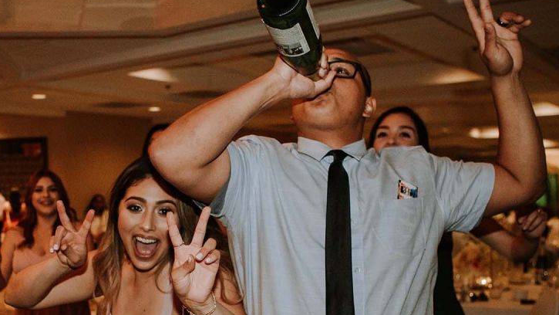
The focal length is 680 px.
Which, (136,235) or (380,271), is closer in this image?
(380,271)

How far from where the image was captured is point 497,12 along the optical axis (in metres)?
5.97

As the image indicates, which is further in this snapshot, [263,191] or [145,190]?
[145,190]

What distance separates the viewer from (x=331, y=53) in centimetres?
180

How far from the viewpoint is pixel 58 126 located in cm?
1399

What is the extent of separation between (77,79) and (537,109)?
8.33 meters

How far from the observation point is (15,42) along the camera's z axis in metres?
7.41

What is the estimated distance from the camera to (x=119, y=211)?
2.31m

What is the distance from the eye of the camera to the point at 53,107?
43.5 feet

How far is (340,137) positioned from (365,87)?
0.56 feet

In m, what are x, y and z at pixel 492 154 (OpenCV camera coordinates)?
(6.77, -0.11, 21.65)

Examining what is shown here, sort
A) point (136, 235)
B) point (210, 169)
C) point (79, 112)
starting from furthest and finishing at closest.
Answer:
point (79, 112) > point (136, 235) > point (210, 169)

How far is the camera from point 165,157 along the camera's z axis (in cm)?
142

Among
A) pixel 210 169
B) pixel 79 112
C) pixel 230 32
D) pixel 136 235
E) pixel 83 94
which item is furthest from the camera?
pixel 79 112

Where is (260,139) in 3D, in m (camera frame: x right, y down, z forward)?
(-0.05, -0.05, 1.73)

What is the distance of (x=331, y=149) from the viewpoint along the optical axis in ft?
5.70

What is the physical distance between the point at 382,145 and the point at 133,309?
1382 millimetres

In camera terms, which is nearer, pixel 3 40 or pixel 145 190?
pixel 145 190

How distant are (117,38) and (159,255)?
5.30 m

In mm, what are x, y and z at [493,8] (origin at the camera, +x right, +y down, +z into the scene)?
(1820, -1264, 5790)

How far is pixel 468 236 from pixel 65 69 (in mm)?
5790

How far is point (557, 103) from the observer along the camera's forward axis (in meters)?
12.0

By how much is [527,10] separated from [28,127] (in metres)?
11.0
